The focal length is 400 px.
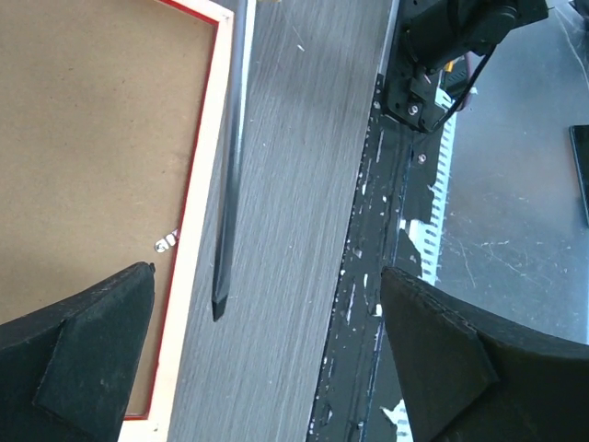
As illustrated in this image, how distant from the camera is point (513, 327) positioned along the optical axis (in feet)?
0.296

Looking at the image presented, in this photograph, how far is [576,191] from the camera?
2.097 feet

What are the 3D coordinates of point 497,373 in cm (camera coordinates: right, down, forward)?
(3.7, 2.8, 7.5)

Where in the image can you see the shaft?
[230,166]

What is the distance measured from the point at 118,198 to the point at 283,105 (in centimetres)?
17.4

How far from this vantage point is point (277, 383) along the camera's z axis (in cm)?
33.2

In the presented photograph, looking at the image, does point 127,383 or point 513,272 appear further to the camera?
point 513,272

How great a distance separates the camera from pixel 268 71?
1.190 ft

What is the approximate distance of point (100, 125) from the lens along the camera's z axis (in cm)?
27.0

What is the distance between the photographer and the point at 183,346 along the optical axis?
11.56 inches

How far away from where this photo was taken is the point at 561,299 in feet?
1.903

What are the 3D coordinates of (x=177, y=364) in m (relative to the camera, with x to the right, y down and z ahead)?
(-0.081, 0.099, 0.270)

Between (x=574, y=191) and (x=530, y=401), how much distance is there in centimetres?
69.9

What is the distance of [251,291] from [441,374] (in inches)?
9.54

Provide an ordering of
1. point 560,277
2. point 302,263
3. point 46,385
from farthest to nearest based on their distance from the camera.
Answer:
point 560,277 > point 302,263 > point 46,385

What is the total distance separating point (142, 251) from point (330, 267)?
17.4 centimetres

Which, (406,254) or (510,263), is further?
(510,263)

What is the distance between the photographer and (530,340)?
0.260 ft
